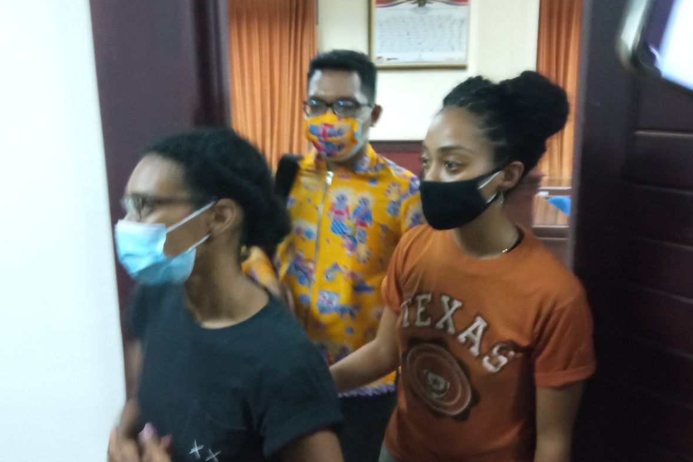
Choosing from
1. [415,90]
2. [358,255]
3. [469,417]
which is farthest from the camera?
[415,90]

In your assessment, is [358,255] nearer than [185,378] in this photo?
No

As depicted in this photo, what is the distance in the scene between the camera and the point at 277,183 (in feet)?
4.00

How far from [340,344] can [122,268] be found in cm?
50

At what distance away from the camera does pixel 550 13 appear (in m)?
3.61

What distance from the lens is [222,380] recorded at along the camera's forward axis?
0.73 metres

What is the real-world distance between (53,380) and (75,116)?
2.11 feet

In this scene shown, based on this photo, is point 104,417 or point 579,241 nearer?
point 579,241

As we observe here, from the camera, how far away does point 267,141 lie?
411 cm

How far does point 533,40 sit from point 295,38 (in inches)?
65.4

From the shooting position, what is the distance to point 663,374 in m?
0.89

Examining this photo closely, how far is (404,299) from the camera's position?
38.4 inches

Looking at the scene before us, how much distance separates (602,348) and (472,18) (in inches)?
124

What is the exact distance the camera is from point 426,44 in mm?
3687

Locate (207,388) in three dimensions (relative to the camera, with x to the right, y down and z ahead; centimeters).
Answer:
(-19, 22, 74)

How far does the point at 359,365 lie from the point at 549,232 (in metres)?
0.84

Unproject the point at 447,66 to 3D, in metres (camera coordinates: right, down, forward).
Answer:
(0.71, -1.14, 3.72)

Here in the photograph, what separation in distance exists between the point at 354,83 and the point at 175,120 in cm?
40

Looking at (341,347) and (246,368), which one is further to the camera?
(341,347)

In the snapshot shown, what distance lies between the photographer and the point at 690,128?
795 mm

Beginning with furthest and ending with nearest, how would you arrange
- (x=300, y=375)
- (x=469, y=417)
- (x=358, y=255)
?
(x=358, y=255)
(x=469, y=417)
(x=300, y=375)

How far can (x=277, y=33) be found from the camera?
152 inches

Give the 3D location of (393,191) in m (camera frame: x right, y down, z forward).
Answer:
(0.10, -0.09, 1.17)
